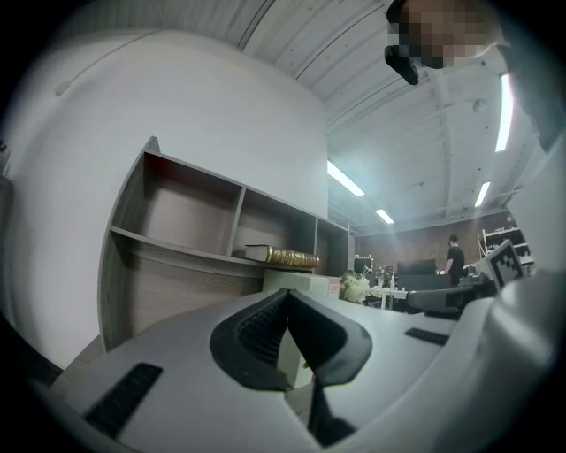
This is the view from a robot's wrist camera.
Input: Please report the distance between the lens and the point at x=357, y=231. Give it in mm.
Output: 4479 mm
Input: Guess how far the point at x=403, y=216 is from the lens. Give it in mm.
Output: 3466 mm
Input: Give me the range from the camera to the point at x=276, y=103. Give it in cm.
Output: 73.8 cm
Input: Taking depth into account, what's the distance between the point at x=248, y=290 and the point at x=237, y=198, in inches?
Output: 12.9 in
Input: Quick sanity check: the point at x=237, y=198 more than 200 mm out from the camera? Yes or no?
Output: yes
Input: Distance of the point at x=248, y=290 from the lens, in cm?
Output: 45.4 cm
